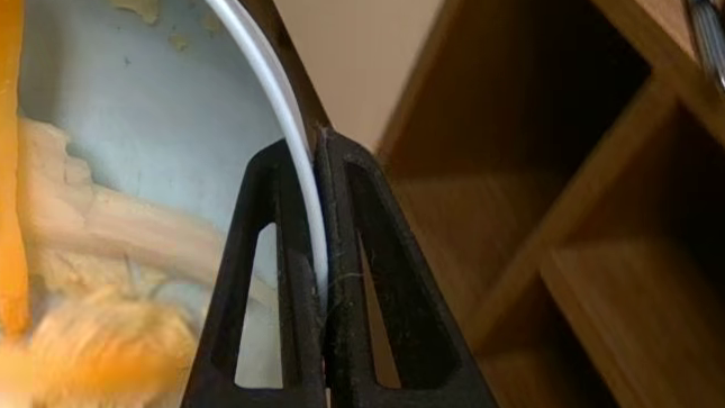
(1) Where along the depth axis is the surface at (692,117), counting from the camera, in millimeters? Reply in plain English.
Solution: Relative to the camera, the surface at (692,117) sits at a depth of 390 mm.
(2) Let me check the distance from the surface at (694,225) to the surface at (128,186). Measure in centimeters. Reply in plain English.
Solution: As the crow flies, the surface at (694,225) to the surface at (128,186) is 42.8 cm.
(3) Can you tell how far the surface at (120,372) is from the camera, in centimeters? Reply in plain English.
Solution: The distance from the camera to the surface at (120,372) is 14.4 cm.
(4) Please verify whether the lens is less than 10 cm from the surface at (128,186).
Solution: no
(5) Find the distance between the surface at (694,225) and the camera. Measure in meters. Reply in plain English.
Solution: From the viewpoint of this photo, the surface at (694,225) is 0.497 m away.
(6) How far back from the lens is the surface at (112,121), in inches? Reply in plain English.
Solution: From where the picture was taken, the surface at (112,121) is about 6.1 in away.
